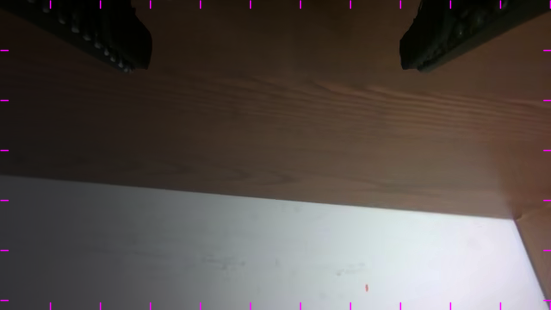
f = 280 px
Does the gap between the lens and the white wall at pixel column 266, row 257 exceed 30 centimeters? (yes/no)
yes
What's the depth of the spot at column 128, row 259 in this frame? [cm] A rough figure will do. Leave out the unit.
53
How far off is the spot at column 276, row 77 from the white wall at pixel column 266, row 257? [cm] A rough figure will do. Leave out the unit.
36
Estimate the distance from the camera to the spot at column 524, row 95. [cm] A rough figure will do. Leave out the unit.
31
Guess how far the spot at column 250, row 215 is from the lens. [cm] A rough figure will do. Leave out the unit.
58
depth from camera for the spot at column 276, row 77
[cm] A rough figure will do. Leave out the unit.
32
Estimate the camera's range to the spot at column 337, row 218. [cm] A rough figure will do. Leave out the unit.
59
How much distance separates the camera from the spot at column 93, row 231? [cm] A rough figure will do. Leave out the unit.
55
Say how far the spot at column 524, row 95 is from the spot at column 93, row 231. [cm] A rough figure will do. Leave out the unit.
71
